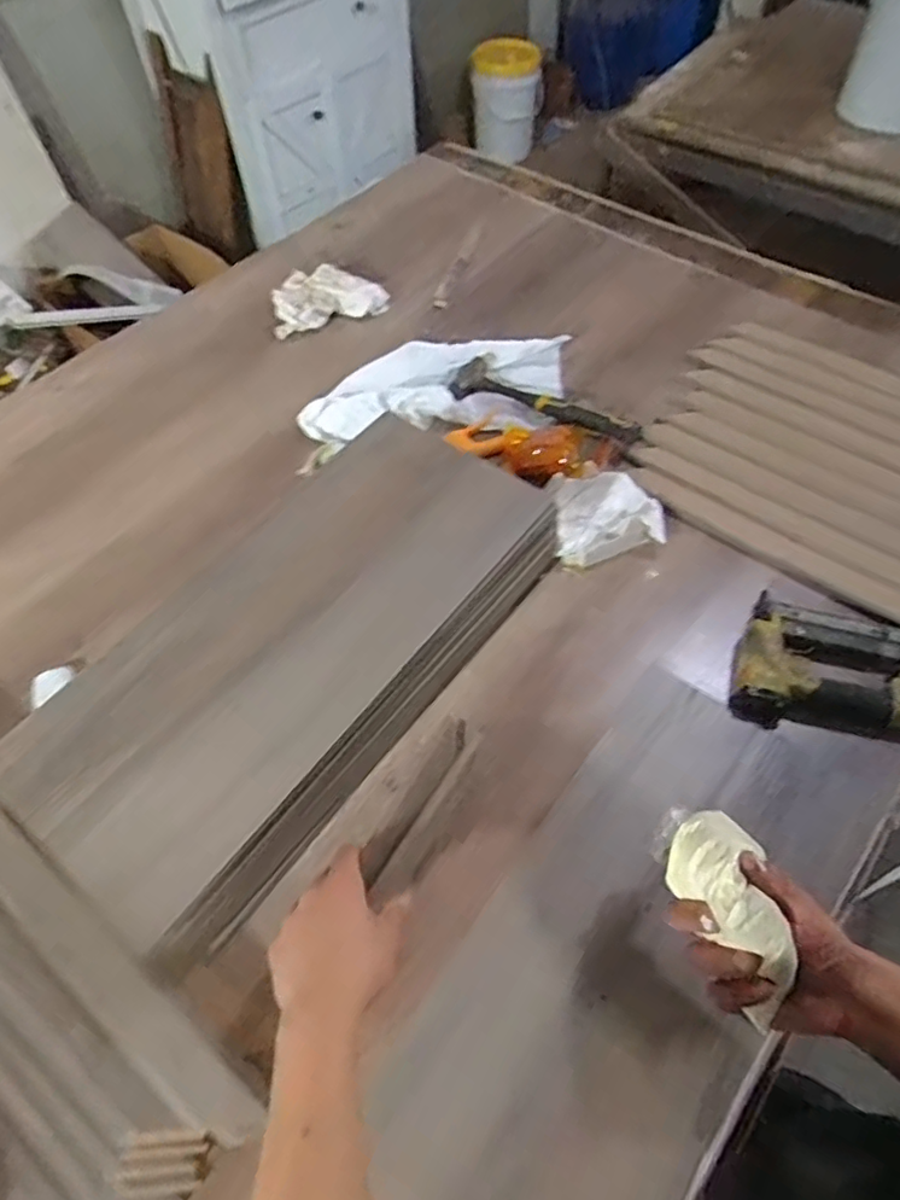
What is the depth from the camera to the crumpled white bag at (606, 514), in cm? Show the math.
Edges: (555, 521), (665, 522)
True size across the view: about 13.8 cm
Size in pixels = sqrt((665 - 555)^2 + (522 - 521)^2) = 110 px
Focal length: about 670 px
Distance = focal length * true size / size in pixels = 670 * 13.8 / 110 = 84.1 cm
